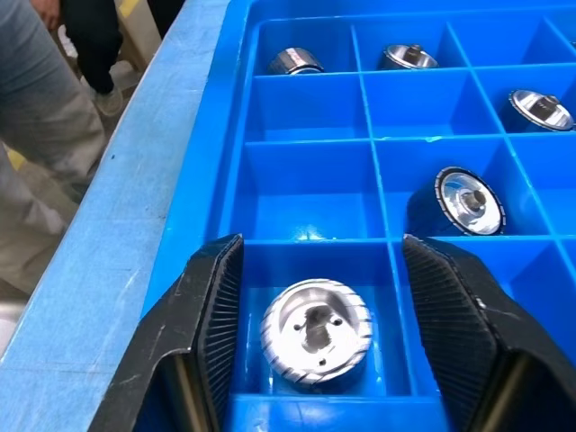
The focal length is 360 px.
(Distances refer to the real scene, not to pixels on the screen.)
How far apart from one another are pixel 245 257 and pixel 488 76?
148 millimetres

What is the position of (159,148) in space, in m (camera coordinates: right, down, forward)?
(-0.072, -0.040, 0.206)

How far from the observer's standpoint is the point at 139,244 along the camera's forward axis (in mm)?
166

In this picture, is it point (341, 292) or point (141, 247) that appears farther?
point (141, 247)

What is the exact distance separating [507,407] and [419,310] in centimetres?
3.3

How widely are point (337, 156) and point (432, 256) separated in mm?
80

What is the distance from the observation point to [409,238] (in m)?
0.102

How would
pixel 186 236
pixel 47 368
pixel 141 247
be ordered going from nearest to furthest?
pixel 186 236
pixel 47 368
pixel 141 247

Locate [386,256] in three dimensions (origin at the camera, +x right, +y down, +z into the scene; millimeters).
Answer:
(35, 14, 122)

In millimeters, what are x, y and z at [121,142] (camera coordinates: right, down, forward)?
(-98, -45, 212)

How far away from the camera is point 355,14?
0.194m

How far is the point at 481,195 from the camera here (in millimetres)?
140

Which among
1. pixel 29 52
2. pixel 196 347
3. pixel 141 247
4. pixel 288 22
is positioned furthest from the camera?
pixel 29 52

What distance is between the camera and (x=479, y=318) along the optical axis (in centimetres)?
6.4

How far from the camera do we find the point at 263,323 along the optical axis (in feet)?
0.381

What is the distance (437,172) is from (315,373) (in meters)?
0.103

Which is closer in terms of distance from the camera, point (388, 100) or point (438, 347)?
point (438, 347)

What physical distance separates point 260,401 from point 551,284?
0.339ft

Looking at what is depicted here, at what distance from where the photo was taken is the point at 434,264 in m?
0.082

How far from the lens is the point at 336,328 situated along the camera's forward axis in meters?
0.111

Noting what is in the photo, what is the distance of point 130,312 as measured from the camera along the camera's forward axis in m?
0.145

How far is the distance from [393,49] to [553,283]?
0.148m

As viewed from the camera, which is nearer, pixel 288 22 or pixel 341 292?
pixel 341 292
